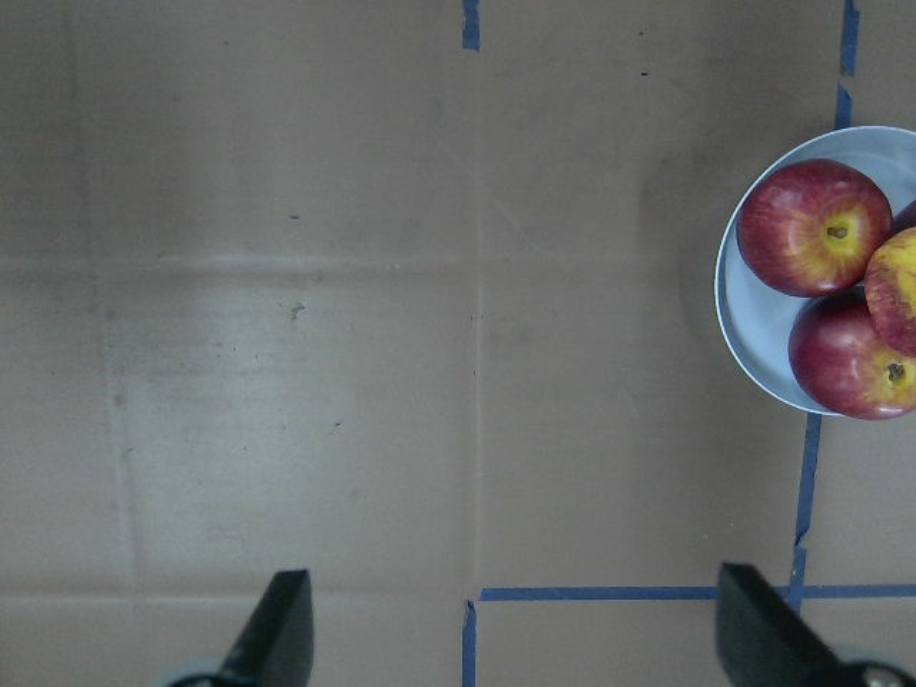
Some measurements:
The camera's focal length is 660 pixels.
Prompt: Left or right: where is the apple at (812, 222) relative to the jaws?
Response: right

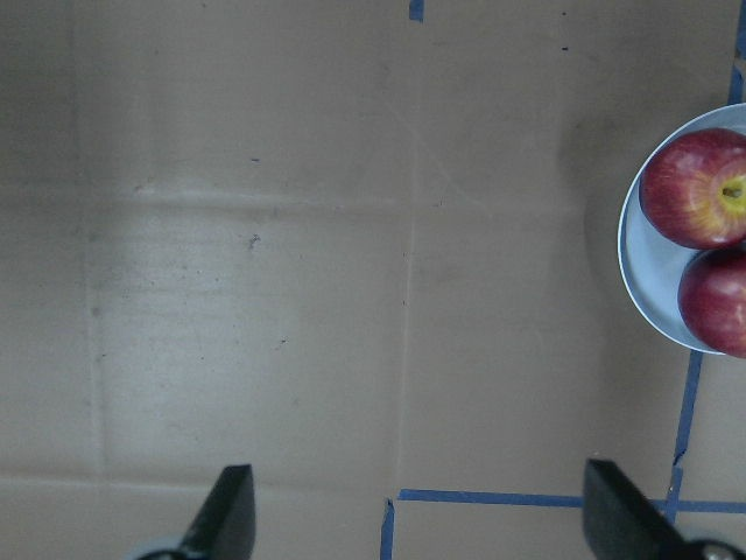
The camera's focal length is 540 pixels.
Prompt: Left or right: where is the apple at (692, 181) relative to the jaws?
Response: right

